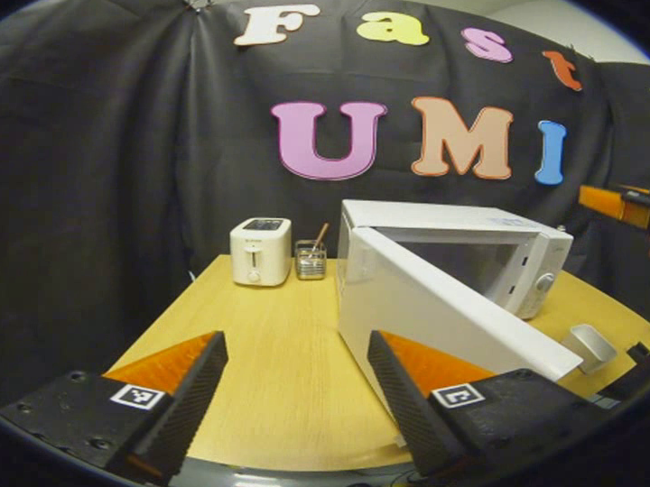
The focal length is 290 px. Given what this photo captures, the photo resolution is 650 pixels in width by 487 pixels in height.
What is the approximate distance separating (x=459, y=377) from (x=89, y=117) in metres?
0.739

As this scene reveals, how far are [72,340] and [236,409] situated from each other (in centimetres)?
46.8

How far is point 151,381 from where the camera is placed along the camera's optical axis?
0.275 feet

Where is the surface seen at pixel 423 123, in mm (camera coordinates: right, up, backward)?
(296, 391, -737)

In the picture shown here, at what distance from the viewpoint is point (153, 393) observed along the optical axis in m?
0.070

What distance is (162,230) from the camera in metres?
0.742

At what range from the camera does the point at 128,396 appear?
0.064m

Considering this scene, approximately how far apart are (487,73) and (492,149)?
30.9 centimetres

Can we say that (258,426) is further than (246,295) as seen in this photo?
No

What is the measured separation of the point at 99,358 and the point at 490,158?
4.225 feet

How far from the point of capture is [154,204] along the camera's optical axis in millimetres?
696

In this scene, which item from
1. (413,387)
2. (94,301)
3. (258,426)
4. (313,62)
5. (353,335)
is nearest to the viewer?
(413,387)

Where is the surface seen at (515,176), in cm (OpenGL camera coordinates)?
(65.7, 24.5, -80.0)

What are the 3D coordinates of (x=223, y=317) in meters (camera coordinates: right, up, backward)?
(-0.186, -0.160, -0.497)

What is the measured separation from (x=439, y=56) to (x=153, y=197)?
998mm

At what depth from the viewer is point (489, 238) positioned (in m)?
0.429

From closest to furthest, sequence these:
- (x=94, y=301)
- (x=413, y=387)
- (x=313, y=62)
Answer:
(x=413, y=387)
(x=94, y=301)
(x=313, y=62)

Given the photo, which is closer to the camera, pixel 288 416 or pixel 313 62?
pixel 288 416

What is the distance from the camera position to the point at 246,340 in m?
0.435

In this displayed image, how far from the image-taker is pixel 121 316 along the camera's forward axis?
0.591 metres

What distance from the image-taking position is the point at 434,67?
27.10 inches

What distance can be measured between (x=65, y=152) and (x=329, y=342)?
0.657 m
